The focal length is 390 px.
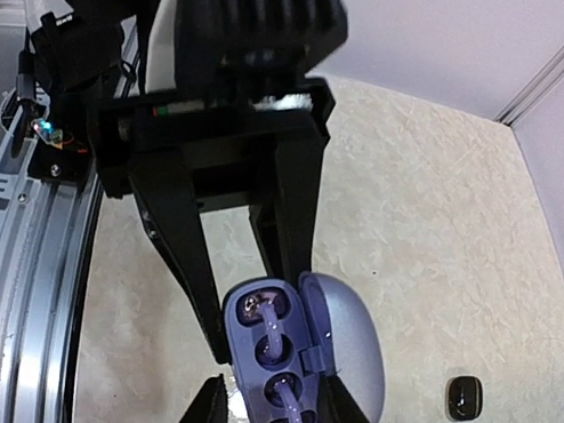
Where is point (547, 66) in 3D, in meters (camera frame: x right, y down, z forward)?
(0.523, -0.274, 0.603)

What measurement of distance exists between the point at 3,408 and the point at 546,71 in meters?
0.95

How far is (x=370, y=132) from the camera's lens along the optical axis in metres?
0.54

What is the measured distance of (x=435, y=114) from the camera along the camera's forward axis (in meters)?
0.62

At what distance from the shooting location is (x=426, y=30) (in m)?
0.56

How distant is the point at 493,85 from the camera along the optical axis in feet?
2.17

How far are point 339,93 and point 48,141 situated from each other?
41.0 centimetres

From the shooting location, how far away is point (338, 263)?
0.43 metres

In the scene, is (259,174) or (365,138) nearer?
(259,174)

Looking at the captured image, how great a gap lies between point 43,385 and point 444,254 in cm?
47.8

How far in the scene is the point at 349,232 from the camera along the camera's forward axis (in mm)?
451

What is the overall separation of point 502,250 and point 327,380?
0.54 m

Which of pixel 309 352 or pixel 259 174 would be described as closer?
pixel 309 352

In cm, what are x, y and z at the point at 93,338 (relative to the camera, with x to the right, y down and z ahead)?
(-16.9, 11.7, 31.0)

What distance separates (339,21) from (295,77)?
0.03 meters

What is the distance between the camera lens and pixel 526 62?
0.60m

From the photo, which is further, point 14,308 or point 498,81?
point 498,81

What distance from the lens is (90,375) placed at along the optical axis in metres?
0.29

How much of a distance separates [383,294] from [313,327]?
0.33 m

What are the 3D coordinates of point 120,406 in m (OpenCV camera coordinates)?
(-0.139, 0.172, 0.291)

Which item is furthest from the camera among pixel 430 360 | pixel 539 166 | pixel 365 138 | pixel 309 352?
pixel 539 166

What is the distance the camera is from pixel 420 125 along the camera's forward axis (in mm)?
594

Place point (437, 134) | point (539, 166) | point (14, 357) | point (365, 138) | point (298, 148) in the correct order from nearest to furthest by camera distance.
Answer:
1. point (298, 148)
2. point (14, 357)
3. point (365, 138)
4. point (437, 134)
5. point (539, 166)
